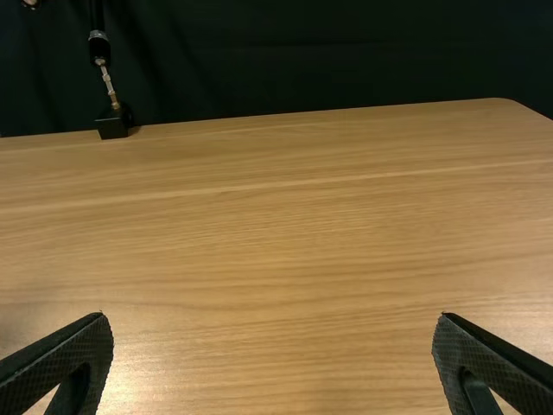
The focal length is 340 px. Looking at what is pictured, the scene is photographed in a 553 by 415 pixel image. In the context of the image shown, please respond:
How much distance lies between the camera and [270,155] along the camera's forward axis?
1.581ft

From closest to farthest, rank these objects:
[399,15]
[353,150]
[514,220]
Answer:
[514,220] → [353,150] → [399,15]

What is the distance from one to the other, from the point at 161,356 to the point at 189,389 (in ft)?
0.12

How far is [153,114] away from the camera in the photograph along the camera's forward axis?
71.8 cm

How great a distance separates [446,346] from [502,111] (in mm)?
617

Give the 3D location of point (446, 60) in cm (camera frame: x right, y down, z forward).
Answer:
(34.2, -29.1, 64.8)

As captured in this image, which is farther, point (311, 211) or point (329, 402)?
point (311, 211)

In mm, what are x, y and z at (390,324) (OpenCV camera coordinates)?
(91, 88, 254)

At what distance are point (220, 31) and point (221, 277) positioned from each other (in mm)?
516

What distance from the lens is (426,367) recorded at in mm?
226

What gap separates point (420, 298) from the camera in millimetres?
271

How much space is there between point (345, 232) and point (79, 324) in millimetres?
286

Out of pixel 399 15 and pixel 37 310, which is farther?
pixel 399 15

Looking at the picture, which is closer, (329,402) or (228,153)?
(329,402)

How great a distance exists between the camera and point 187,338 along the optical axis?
0.836 ft

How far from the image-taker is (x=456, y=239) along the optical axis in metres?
0.32

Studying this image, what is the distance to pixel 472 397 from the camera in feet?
0.26

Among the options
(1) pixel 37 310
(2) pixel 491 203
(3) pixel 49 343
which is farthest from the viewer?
(2) pixel 491 203

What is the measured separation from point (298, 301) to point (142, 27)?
60.6cm

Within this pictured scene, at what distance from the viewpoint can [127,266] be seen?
31.9cm

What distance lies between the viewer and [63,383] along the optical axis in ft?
0.27

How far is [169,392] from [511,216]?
0.36 metres

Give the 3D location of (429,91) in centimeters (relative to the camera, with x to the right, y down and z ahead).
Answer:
(32.4, -24.2, 68.2)
